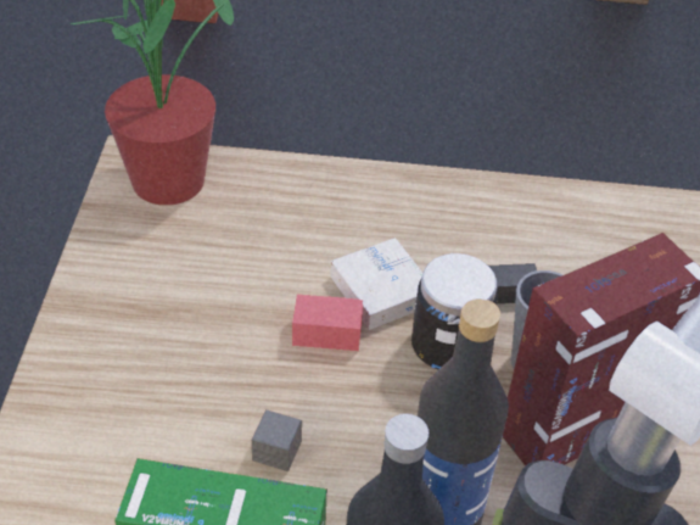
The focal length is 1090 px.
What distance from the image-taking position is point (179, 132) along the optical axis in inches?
49.99

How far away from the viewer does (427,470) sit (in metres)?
0.95

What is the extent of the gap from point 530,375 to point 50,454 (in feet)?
1.57

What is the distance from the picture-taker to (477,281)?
3.725 ft

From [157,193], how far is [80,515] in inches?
17.01

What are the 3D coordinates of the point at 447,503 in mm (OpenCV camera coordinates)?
(87, 215, 973)

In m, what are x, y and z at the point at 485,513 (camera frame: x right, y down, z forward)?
(0.132, 0.245, 1.067)

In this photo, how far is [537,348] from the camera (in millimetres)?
1003

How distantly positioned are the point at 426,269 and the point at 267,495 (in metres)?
0.37

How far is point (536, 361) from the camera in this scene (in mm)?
1013

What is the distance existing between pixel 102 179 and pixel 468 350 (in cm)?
68.1

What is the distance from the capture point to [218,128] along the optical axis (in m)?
2.92

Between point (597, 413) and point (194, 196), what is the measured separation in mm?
575

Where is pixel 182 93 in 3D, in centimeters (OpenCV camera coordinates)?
(-20.2, -20.3, 132.1)

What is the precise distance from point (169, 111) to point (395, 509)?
2.155 feet

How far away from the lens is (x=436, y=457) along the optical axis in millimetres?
932

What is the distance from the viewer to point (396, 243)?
1.28m

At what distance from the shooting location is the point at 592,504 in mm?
769
